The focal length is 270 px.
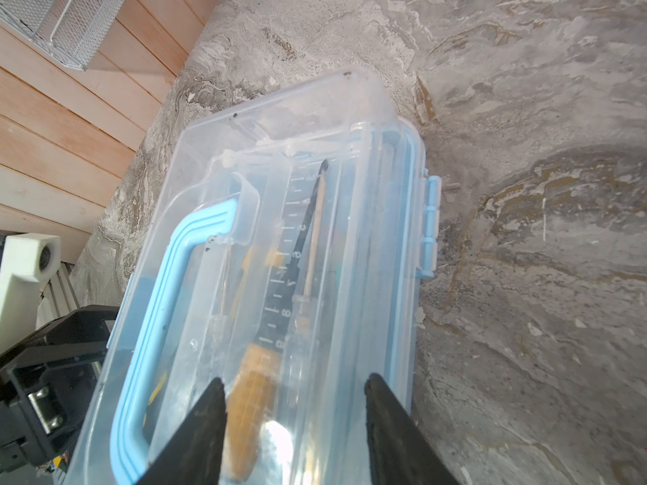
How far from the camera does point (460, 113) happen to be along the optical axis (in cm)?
22.8

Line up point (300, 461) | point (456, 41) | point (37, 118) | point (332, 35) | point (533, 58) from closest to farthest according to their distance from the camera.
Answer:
1. point (300, 461)
2. point (533, 58)
3. point (456, 41)
4. point (332, 35)
5. point (37, 118)

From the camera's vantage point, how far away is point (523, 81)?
8.46 inches

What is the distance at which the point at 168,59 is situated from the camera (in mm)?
558

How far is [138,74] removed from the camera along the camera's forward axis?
0.53 m

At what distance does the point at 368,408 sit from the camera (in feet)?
0.30

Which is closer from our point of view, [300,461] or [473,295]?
[300,461]

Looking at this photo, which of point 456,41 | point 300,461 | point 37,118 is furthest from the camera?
point 37,118

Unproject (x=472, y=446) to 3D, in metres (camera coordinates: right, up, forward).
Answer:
(0.082, -0.107, 0.165)

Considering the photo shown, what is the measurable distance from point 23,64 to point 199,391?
24.61 inches

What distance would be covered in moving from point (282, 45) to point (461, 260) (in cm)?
35.5

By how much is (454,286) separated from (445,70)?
17.5 centimetres

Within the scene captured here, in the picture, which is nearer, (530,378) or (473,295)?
(530,378)

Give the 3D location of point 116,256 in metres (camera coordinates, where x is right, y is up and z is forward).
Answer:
(-0.347, -0.022, 0.413)

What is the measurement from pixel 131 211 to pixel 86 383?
35.6 cm

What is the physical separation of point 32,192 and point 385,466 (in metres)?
0.71

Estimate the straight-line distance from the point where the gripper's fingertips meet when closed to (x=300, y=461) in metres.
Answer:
0.03

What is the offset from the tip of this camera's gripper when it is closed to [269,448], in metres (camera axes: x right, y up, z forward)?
(-0.010, -0.034, 0.021)

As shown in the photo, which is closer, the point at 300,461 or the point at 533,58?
the point at 300,461

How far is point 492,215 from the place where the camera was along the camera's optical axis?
19.6cm

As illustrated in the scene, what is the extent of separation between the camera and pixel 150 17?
0.51 m

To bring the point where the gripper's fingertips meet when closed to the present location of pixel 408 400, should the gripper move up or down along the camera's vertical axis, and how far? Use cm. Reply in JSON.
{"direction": "down", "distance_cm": 1.8}

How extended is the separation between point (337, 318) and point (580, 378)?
0.452 feet

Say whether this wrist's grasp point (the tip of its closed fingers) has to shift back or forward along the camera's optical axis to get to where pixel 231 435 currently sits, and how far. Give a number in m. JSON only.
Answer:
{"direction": "forward", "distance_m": 0.026}

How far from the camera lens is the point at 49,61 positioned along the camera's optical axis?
41.7 cm

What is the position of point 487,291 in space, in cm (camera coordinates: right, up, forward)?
(10.0, -2.9, 18.5)

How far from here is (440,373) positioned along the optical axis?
0.18 metres
